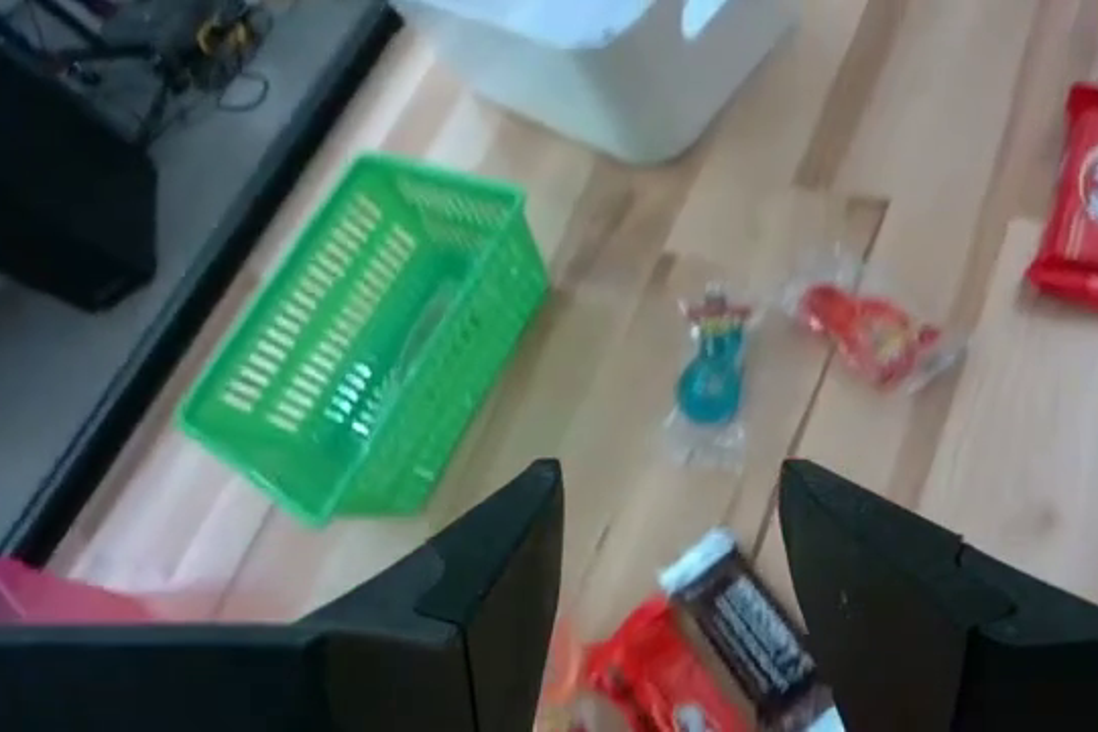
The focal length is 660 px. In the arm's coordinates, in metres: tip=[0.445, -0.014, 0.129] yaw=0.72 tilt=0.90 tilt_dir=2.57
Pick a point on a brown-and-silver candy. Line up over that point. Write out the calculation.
Brown-and-silver candy: at (747, 631)
Where the gripper would land: (771, 607)
Gap right in the picture ≈ -0.009 m
Gap up in the picture ≈ -0.007 m
Picture right, in the arm's axes = (cos(yaw), sin(yaw)) = (cos(0.72), sin(0.72)) = (0.752, 0.659)
Picture up, in the arm's axes = (-sin(yaw), cos(yaw)) = (-0.659, 0.752)
Move = gap right · picture right + gap up · picture up = -0.009 · (0.752, 0.659) + (-0.007) · (-0.659, 0.752) = (-0.002, -0.011) m
Target = tip + move = (0.445, -0.014) + (-0.002, -0.011) = (0.443, -0.025) m
Distance to move = √((-0.002)² + (-0.011)²) = 0.011 m
Lined up already (within 0.02 m)? 0.011 < 0.02, so yes
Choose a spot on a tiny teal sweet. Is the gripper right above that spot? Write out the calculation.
Tiny teal sweet: at (710, 387)
Where the gripper would land: (771, 607)
Gap right in the picture ≈ -0.015 m
Gap up in the picture ≈ 0.083 m
Picture right, in the arm's axes = (cos(yaw), sin(yaw)) = (cos(0.72), sin(0.72)) = (0.752, 0.659)
Picture up, in the arm's axes = (-sin(yaw), cos(yaw)) = (-0.659, 0.752)
Move = gap right · picture right + gap up · picture up = -0.015 · (0.752, 0.659) + 0.083 · (-0.659, 0.752) = (-0.066, 0.053) m
Target = tip + move = (0.445, -0.014) + (-0.066, 0.053) = (0.379, 0.039) m
Distance to move = √((-0.066)² + 0.053²) = 0.085 m
Lined up (within 0.02 m)? 0.085 ≥ 0.02, so no
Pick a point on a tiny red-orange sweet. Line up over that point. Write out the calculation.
Tiny red-orange sweet: at (867, 334)
Where the gripper would land: (771, 607)
Gap right in the picture ≈ 0.046 m
Gap up in the picture ≈ 0.093 m
Picture right, in the arm's axes = (cos(yaw), sin(yaw)) = (cos(0.72), sin(0.72)) = (0.752, 0.659)
Picture up, in the arm's axes = (-sin(yaw), cos(yaw)) = (-0.659, 0.752)
Move = gap right · picture right + gap up · picture up = 0.046 · (0.752, 0.659) + 0.093 · (-0.659, 0.752) = (-0.027, 0.100) m
Target = tip + move = (0.445, -0.014) + (-0.027, 0.100) = (0.418, 0.086) m
Distance to move = √((-0.027)² + 0.100²) = 0.104 m
Lined up already (within 0.02 m)? 0.104 ≥ 0.02, so no
